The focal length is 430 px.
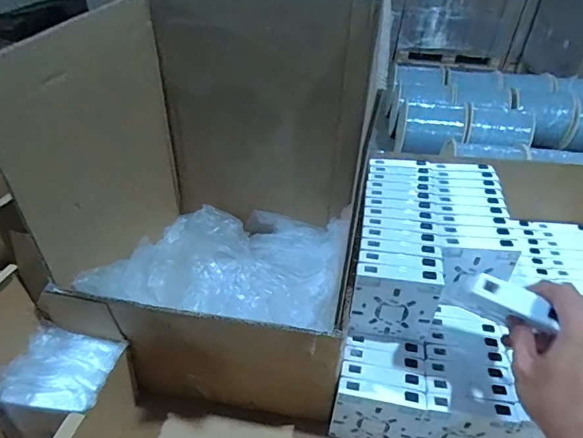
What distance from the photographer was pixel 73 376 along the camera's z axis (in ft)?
1.298

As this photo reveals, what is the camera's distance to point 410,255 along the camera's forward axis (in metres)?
0.460

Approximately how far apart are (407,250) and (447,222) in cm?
8.2

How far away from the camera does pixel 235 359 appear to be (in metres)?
0.436

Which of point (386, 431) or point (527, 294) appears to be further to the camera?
point (386, 431)

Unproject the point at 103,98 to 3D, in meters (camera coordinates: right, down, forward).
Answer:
(-0.212, -0.134, 0.488)

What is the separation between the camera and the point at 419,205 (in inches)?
21.25

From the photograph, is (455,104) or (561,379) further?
(455,104)

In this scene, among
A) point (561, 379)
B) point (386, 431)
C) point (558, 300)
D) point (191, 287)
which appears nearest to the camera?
point (561, 379)

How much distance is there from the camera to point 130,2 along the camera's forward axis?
1.639 ft

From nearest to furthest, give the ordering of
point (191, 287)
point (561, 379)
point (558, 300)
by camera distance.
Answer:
1. point (561, 379)
2. point (558, 300)
3. point (191, 287)

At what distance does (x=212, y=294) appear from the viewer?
1.607ft

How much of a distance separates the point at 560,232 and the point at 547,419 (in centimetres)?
42.2

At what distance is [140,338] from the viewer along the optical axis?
1.435 ft

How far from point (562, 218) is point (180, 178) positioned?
593 millimetres

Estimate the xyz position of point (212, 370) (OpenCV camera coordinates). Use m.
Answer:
(-0.088, 0.169, 0.454)

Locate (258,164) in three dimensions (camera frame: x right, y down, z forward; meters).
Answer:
(-0.051, -0.081, 0.661)

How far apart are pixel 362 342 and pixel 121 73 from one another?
0.416m

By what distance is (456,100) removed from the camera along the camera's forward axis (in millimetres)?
2599

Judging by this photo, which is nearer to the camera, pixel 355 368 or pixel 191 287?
pixel 355 368

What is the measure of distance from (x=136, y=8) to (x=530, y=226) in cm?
61.5

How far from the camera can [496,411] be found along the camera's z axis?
1.339 feet

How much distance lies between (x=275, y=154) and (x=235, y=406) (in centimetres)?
36.9
